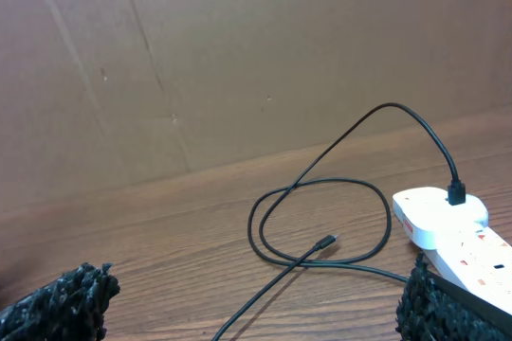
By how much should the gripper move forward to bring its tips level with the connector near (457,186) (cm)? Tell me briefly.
The connector near (457,186) is 17.9 centimetres ahead.
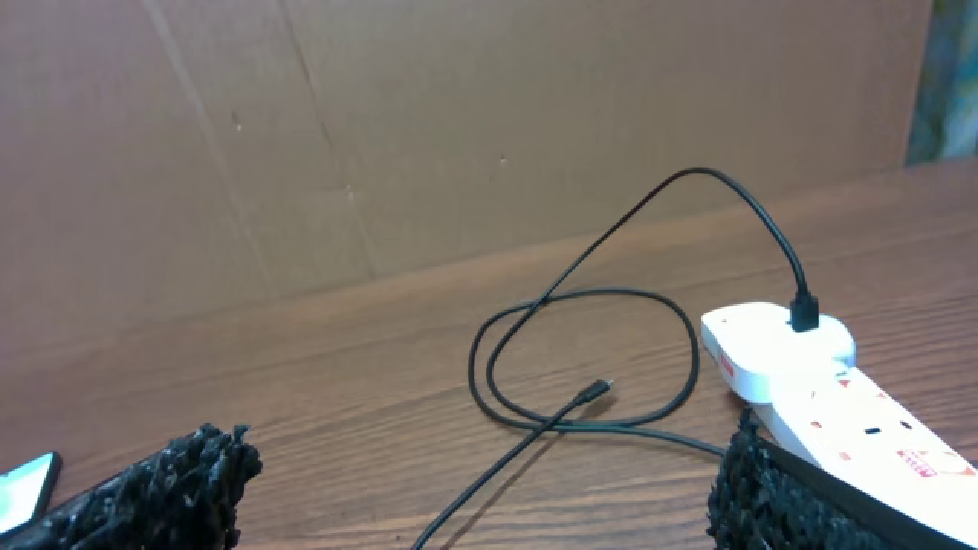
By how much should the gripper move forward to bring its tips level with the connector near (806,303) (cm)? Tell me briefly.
The connector near (806,303) is 17.8 centimetres ahead.
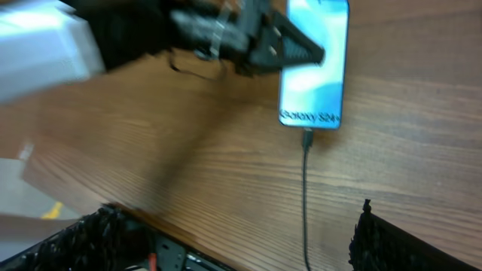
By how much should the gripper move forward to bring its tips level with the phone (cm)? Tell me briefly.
The phone is 22.6 centimetres ahead.
